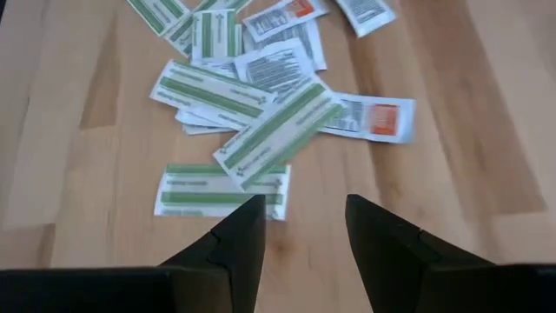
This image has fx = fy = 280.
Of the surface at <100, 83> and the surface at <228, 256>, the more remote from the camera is the surface at <100, 83>.
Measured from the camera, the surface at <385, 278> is 7 cm away.
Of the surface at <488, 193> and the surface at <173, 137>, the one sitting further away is the surface at <173, 137>.
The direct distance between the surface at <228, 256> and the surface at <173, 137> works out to 16 cm.
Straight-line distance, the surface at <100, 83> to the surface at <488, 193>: 29 cm.
